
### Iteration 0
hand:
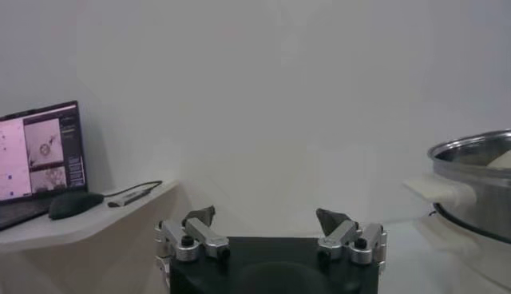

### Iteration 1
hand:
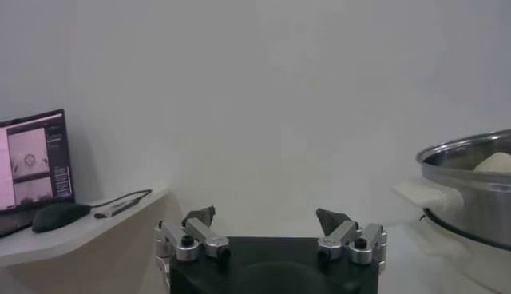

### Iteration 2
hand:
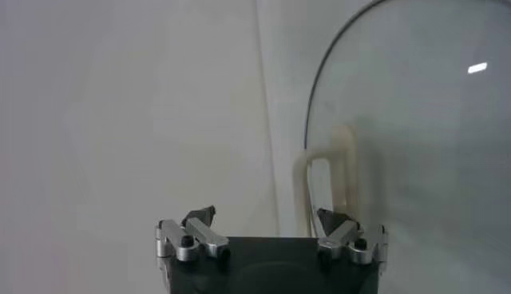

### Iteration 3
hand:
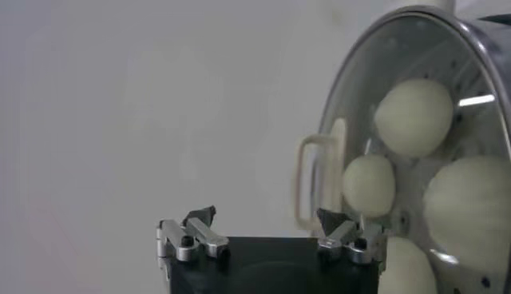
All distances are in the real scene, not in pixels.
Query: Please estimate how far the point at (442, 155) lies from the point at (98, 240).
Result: Around 647 mm.
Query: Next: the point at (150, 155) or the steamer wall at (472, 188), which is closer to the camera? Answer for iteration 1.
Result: Pretty sure it's the steamer wall at (472, 188).
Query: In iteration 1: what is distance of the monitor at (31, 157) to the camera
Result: The camera is 666 mm from the monitor at (31, 157).
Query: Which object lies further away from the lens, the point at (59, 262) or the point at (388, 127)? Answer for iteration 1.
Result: I think the point at (59, 262).
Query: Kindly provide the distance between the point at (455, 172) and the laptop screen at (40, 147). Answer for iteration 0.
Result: It comes to 891 mm.
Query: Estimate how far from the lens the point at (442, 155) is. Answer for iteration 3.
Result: It's roughly 249 mm from the lens.
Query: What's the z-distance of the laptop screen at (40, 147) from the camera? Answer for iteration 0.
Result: The camera is 688 mm from the laptop screen at (40, 147).
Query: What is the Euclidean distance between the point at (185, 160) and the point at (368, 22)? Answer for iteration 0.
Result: Roughly 576 mm.
